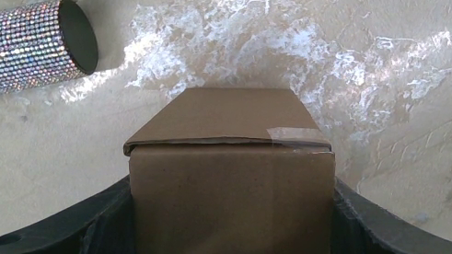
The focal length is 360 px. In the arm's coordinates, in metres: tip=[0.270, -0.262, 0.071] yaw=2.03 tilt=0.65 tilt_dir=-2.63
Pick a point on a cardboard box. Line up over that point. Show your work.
Cardboard box: pixel (233, 164)
Where the gripper would land: (236, 170)
Error right in the picture ≈ 0.002 m
Error up in the picture ≈ 0.018 m
Picture right, in the arm's axes = (cos(yaw), sin(yaw)) = (cos(2.03), sin(2.03)) = (-0.443, 0.896)
Picture up, in the arm's axes = (-sin(yaw), cos(yaw)) = (-0.896, -0.443)
Move = error right · picture right + error up · picture up = 0.002 · (-0.443, 0.896) + 0.018 · (-0.896, -0.443) = (-0.017, -0.006) m
Goal = tip + move = (0.270, -0.262) + (-0.017, -0.006) = (0.253, -0.268) m
Length of the move = √((-0.017)² + (-0.006)²) = 0.018 m
Lined up before the move (within 0.02 m)? 0.018 < 0.02, so yes
